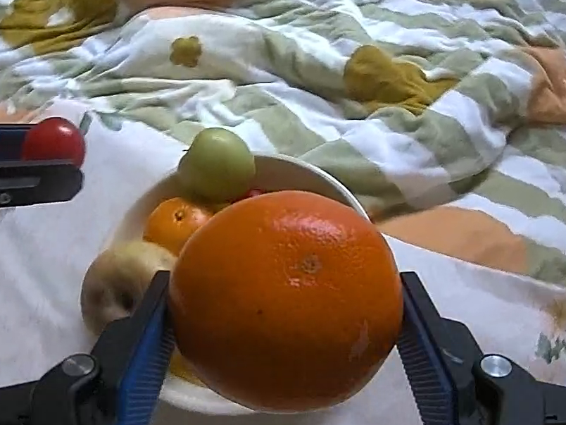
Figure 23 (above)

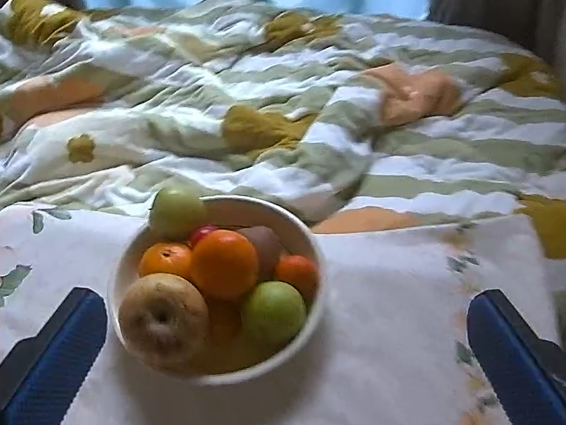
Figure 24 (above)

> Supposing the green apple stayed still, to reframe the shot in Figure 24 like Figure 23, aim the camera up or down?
Down.
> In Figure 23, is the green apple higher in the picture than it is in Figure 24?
Yes.
